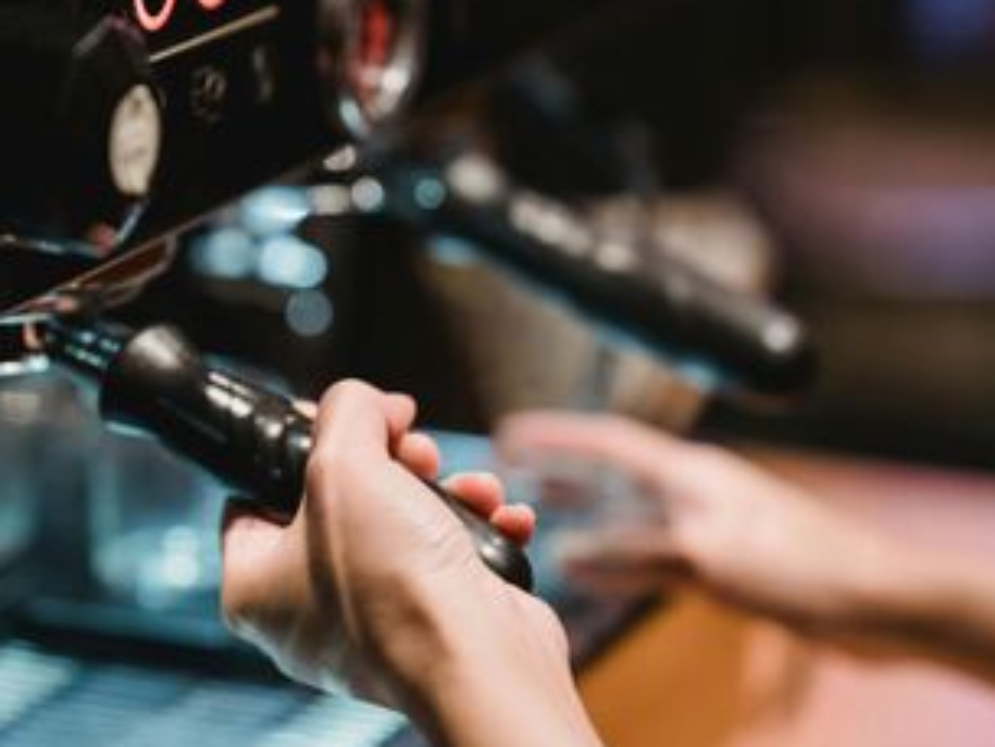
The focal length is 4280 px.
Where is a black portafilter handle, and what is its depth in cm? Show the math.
Position in the image: (223, 419)
Opposite edges: (40, 334), (530, 575)
Size in the image = sqrt((530 - 40)**2 + (575 - 334)**2) = 546 px
Physical size ~ 15.2 cm
Depth = focal length * physical size / size in the image = 4280 * 15.2 / 546 = 119.2 cm
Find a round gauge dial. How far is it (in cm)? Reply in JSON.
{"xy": [370, 21], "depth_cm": 128.5}
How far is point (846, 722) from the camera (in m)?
1.752
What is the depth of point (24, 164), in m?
1.056
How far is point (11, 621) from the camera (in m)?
1.464
